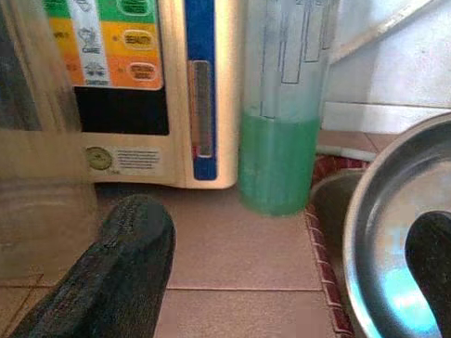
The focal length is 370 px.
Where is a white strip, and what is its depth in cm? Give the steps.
Position in the image: (82, 1)
Opposite edges: (75, 36), (101, 31)
Apparent span = √((101 - 75)² + (36 - 31)²) = 26 px
Actual span ≈ 1.6 cm
Distance = focal length × actual span / apparent span = 370 × 1.6 / 26 = 22.8 cm
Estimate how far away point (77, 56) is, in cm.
23.2
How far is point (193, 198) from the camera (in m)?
0.320
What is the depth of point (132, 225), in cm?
8.4
